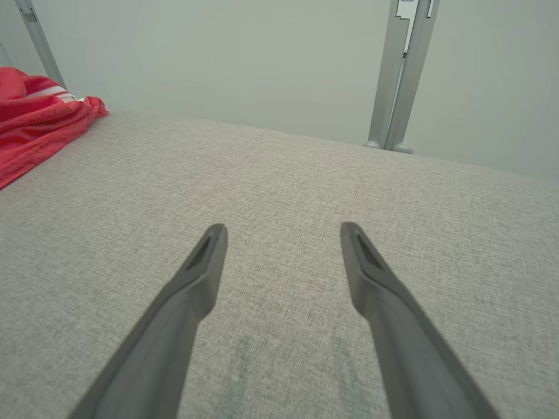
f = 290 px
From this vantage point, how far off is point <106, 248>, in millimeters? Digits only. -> 191
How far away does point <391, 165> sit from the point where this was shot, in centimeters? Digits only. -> 28
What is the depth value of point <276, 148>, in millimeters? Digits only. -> 306
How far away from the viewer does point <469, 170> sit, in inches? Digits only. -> 11
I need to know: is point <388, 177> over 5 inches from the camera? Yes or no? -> yes
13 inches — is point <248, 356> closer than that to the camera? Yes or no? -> yes
